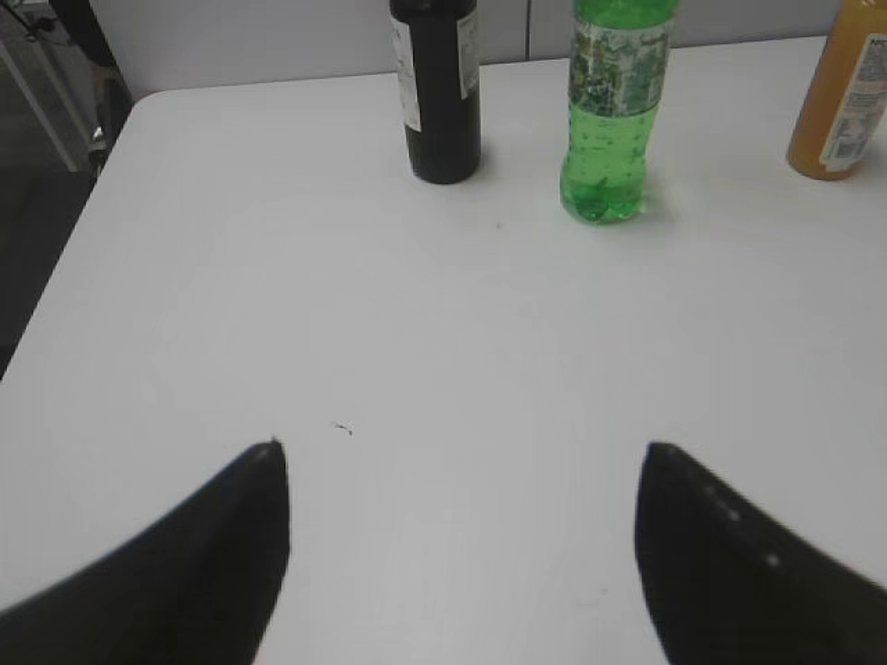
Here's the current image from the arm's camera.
Prompt: In the unaltered camera image, is the green bottle located at (620,35) to the right or left of the gripper?
Response: Right.

Prompt: For the shortest reach from an image edge to the green bottle located at (620,35), should the arm enter from the left or right edge?
Response: Right.

